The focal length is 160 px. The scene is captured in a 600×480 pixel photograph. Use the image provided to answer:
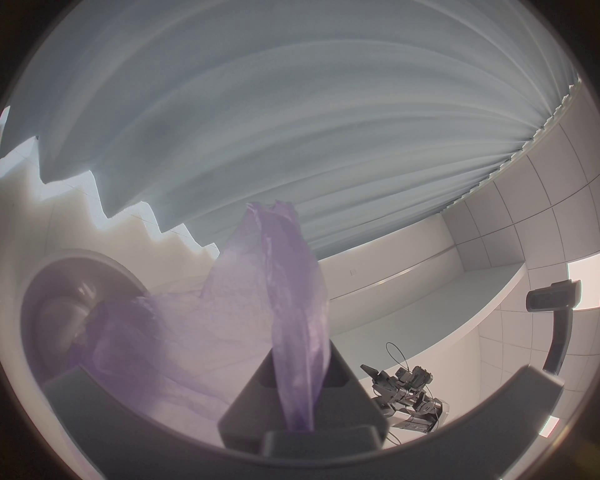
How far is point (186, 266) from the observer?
2.002ft

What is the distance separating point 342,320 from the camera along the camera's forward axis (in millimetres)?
2101

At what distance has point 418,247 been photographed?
2.09 meters

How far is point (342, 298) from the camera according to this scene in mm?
2151

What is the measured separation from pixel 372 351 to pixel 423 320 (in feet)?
2.72

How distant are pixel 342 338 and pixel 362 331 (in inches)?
11.44

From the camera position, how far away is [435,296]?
1.91 meters

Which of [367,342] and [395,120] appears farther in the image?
[367,342]

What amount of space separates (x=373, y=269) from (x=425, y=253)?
87.5 centimetres

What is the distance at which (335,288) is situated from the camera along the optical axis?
2190mm

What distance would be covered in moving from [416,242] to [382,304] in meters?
1.05

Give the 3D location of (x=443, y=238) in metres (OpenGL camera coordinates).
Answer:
(2.270, 0.023, -2.048)

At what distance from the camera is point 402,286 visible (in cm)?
204.5

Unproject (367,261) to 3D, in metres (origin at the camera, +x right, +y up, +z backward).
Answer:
(0.951, -0.292, -2.178)

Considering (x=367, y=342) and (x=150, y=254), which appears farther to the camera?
(x=367, y=342)

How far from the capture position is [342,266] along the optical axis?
7.274ft

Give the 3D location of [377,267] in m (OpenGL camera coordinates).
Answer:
(1.094, -0.381, -2.145)

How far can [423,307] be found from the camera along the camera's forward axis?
1.87 meters

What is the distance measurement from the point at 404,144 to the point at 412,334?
229.3 cm

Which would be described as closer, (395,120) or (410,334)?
(395,120)

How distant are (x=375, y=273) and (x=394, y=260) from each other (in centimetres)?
34.2
